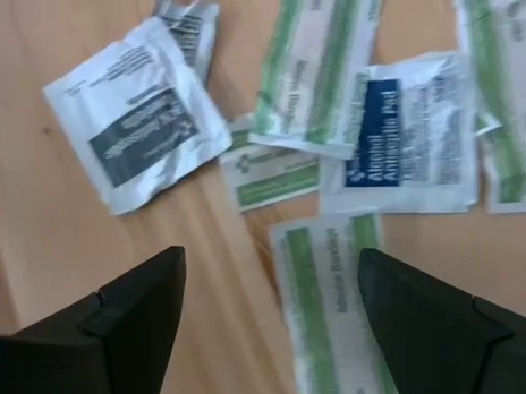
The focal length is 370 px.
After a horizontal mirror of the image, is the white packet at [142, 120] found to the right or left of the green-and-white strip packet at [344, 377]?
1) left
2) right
2) right
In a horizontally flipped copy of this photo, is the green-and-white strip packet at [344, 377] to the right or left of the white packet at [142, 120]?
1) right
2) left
2) left
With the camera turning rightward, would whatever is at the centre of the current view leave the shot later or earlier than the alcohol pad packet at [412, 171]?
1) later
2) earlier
2) earlier
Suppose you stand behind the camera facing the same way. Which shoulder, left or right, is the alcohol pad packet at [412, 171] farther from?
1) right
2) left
2) left
